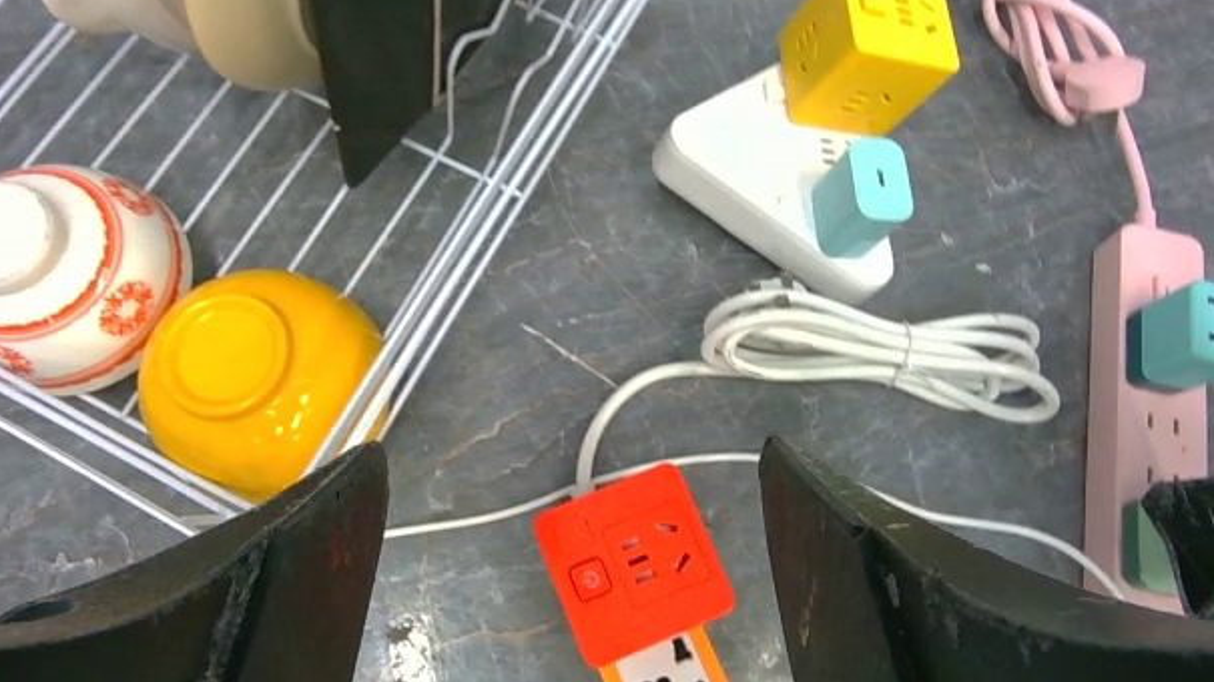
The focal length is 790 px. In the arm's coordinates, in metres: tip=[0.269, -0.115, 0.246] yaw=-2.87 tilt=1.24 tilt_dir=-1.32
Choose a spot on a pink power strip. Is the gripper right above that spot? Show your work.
Pink power strip: pixel (1144, 434)
Where the gripper would land: (560, 557)
Gap right in the picture ≈ 0.281 m
Gap up in the picture ≈ 0.064 m
Picture right, in the arm's axes = (cos(yaw), sin(yaw)) = (cos(-2.87), sin(-2.87)) = (-0.963, -0.268)
Picture up, in the arm's axes = (-sin(yaw), cos(yaw)) = (0.268, -0.963)
Move = gap right · picture right + gap up · picture up = 0.281 · (-0.963, -0.268) + 0.064 · (0.268, -0.963) = (-0.253, -0.137) m
Target = tip + move = (0.269, -0.115) + (-0.253, -0.137) = (0.016, -0.252) m
Distance to move = √((-0.253)² + (-0.137)²) = 0.288 m
Lined up (within 0.02 m)? 0.288 ≥ 0.02, so no
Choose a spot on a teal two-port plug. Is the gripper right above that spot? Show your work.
Teal two-port plug: pixel (1170, 331)
Where the gripper would land: (560, 557)
Gap right in the picture ≈ 0.280 m
Gap up in the picture ≈ 0.104 m
Picture right, in the arm's axes = (cos(yaw), sin(yaw)) = (cos(-2.87), sin(-2.87)) = (-0.963, -0.268)
Picture up, in the arm's axes = (-sin(yaw), cos(yaw)) = (0.268, -0.963)
Move = gap right · picture right + gap up · picture up = 0.280 · (-0.963, -0.268) + 0.104 · (0.268, -0.963) = (-0.242, -0.175) m
Target = tip + move = (0.269, -0.115) + (-0.242, -0.175) = (0.027, -0.290) m
Distance to move = √((-0.242)² + (-0.175)²) = 0.299 m
Lined up (within 0.02 m)? 0.299 ≥ 0.02, so no
